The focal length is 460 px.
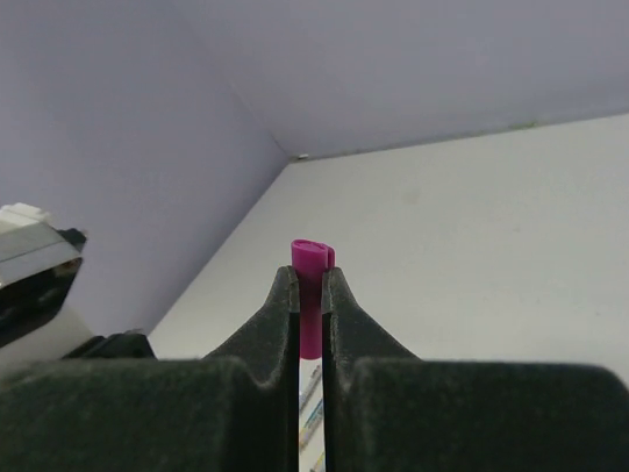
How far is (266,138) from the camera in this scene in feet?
3.09

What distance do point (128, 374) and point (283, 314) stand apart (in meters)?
0.07

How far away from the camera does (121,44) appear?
74.2 centimetres

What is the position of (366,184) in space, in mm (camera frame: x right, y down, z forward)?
(80, -79, 697)

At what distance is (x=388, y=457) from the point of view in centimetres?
3.1

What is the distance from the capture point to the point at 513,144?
0.56m

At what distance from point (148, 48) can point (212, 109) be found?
150mm

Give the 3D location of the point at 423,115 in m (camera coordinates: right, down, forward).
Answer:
(0.166, -0.183, 0.690)

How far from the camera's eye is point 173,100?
80.6cm

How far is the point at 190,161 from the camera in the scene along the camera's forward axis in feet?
2.73

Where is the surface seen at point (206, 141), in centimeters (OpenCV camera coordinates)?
(-20.2, -17.7, 85.1)

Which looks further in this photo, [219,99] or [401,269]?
[219,99]

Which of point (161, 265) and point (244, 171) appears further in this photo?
point (244, 171)

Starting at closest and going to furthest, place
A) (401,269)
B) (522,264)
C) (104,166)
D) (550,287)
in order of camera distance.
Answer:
(550,287), (522,264), (401,269), (104,166)

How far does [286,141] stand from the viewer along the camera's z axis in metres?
0.93

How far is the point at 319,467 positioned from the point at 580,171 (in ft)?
1.27

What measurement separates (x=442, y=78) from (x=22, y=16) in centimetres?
60.8

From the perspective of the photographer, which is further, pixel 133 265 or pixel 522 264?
pixel 133 265

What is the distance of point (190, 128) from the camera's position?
82.9 centimetres

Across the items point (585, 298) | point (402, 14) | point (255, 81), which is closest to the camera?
point (585, 298)

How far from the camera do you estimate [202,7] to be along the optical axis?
0.76 meters

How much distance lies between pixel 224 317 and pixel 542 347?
0.43 meters

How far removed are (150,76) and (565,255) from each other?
691mm
